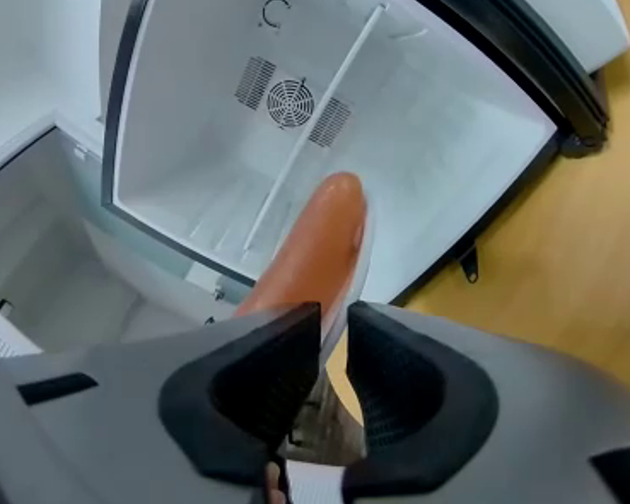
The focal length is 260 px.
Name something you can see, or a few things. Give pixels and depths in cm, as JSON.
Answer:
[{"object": "sausage", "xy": [315, 238], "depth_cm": 13.4}]

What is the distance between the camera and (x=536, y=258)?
22.4 centimetres

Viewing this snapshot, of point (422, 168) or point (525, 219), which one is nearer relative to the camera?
point (525, 219)

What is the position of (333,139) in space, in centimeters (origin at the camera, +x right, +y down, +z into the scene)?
(3.2, -19.8, 42.5)

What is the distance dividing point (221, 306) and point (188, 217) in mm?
2100

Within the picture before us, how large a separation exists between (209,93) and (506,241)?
0.502 metres

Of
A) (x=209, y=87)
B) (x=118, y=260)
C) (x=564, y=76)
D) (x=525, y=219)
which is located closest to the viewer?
(x=564, y=76)

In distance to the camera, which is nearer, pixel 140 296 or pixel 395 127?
pixel 395 127

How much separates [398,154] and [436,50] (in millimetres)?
234

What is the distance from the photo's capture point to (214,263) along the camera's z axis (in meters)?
0.368

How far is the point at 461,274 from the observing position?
32.1 centimetres

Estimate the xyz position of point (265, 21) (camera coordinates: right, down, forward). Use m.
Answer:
(-0.087, -0.347, 0.292)

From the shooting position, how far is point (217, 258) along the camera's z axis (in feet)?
1.191

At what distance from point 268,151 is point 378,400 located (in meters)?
0.439

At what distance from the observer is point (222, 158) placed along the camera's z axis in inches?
18.42

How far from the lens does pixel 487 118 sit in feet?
0.882

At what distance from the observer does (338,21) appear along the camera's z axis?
0.912ft

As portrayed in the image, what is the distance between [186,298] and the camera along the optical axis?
248.5 centimetres
